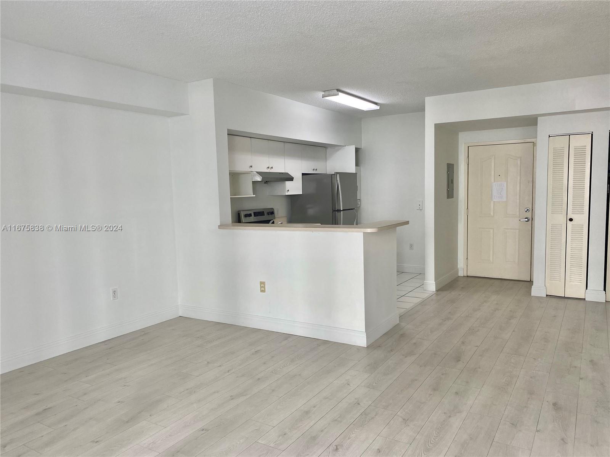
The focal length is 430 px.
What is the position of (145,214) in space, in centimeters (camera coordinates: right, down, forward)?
(-160, -14, 436)

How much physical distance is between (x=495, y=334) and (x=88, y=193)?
12.6 feet

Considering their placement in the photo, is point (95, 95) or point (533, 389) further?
point (95, 95)

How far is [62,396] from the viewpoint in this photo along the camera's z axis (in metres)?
2.90

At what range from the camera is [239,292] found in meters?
4.35

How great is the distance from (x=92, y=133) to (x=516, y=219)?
5.25 m

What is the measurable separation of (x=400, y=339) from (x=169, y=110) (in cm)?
308

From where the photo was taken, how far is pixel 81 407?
2744 millimetres

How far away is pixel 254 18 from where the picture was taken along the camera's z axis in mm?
2799

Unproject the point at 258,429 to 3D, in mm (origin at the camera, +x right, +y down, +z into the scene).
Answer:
(-258, 1123, 2416)

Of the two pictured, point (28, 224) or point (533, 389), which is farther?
point (28, 224)

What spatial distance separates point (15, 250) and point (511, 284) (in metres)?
5.58

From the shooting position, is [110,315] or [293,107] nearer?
[110,315]

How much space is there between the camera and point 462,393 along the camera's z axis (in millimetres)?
2783

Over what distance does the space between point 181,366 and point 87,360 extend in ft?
2.73

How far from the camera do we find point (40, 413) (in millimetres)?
2678

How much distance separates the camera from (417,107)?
19.8ft

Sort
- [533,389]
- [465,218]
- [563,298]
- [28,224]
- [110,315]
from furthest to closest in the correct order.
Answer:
[465,218]
[563,298]
[110,315]
[28,224]
[533,389]

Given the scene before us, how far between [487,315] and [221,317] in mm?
2739

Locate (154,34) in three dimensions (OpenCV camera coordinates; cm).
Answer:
(-106, -136, 304)

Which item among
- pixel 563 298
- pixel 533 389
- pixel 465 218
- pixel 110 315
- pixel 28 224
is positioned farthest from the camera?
pixel 465 218

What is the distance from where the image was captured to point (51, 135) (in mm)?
3561

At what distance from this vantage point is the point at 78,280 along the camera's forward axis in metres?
3.77
